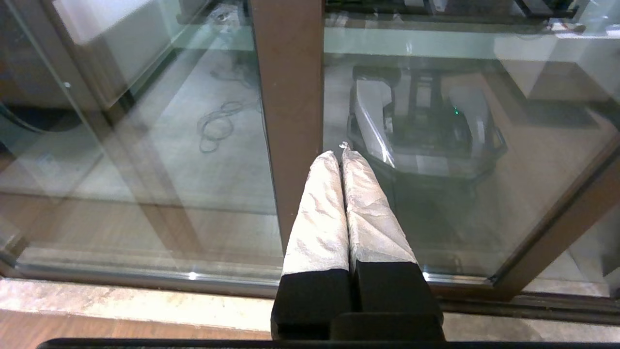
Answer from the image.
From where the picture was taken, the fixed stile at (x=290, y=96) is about 402 mm away.
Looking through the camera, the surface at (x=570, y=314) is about 915 mm away.
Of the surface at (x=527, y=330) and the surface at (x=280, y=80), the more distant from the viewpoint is the surface at (x=527, y=330).
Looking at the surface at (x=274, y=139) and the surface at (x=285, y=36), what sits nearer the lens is the surface at (x=285, y=36).
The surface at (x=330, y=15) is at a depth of 383 mm.
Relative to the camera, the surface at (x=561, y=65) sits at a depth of 422 mm.
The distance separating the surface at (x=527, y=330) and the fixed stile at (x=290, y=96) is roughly 984 mm.
